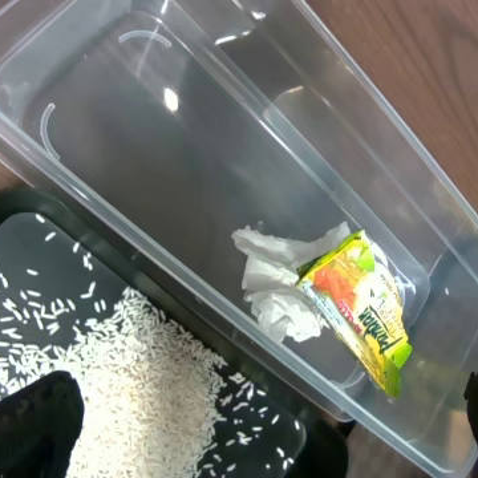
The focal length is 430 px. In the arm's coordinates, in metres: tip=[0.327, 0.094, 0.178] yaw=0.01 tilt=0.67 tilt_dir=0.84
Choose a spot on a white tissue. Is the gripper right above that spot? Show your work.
White tissue: at (287, 318)
Going straight down, the gripper lands at: (125, 300)
Gap right in the picture ≈ 0.089 m
Gap up in the picture ≈ -0.011 m
Picture right, in the arm's axes = (cos(yaw), sin(yaw)) = (cos(0.01), sin(0.01)) = (1.000, 0.010)
Picture up, in the arm's axes = (-sin(yaw), cos(yaw)) = (-0.010, 1.000)
Move = gap right × picture right + gap up × picture up = 0.089 × (1.000, 0.010) + (-0.011) × (-0.010, 1.000) = (0.089, -0.010) m
Target = tip + move = (0.327, 0.094) + (0.089, -0.010) = (0.416, 0.084) m
Length of the move = √(0.089² + (-0.010)²) = 0.090 m
Lined up (within 0.02 m)? 0.090 ≥ 0.02, so no
